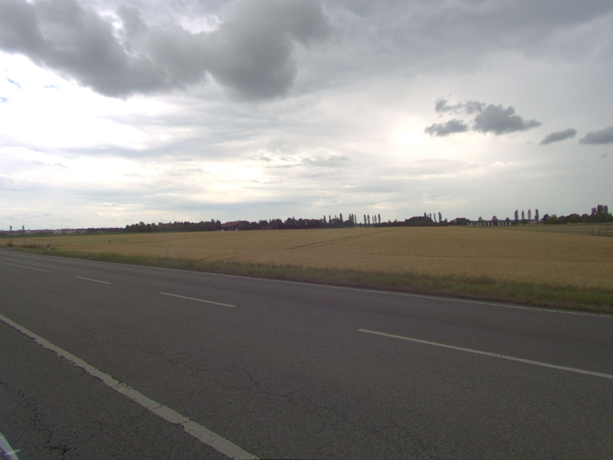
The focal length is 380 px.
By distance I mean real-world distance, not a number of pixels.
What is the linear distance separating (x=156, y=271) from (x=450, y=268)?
1192cm

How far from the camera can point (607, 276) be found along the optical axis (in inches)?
493

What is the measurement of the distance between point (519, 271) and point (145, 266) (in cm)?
1597

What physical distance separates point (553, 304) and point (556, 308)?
0.12 meters

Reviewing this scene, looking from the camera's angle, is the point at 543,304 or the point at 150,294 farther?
the point at 150,294

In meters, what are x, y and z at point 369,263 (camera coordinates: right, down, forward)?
(2.81, 1.47, 17.28)

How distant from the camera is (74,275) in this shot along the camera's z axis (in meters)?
14.2

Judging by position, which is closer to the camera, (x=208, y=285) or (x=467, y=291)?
(x=467, y=291)

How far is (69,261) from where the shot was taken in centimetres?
2321

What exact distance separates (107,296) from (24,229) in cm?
4595

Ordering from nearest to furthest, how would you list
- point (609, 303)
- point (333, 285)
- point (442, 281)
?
point (609, 303) → point (442, 281) → point (333, 285)

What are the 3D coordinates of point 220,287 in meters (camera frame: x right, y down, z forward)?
(-2.46, 1.60, 10.81)

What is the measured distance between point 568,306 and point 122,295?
32.4 feet

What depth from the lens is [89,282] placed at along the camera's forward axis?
12186 millimetres

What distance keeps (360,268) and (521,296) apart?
7.19m

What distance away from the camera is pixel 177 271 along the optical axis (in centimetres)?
1583

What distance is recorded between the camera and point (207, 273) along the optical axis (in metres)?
14.8

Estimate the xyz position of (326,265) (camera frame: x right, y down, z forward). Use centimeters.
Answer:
(90, 154, 1714)

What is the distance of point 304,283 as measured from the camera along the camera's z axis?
11892mm

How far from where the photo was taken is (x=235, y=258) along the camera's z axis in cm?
2366

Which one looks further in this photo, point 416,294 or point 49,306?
point 416,294

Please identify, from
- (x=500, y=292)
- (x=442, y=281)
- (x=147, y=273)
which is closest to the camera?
(x=500, y=292)

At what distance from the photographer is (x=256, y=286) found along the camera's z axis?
36.3 ft
